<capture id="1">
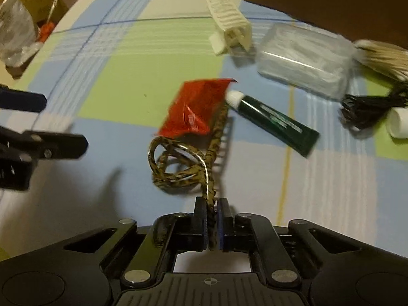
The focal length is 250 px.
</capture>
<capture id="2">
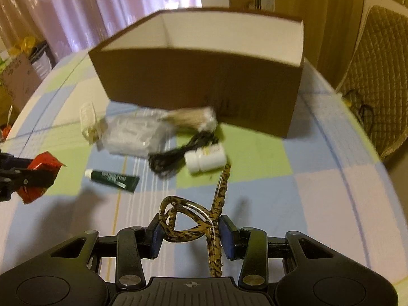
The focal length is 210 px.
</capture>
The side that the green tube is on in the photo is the left.
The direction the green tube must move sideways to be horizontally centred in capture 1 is left.
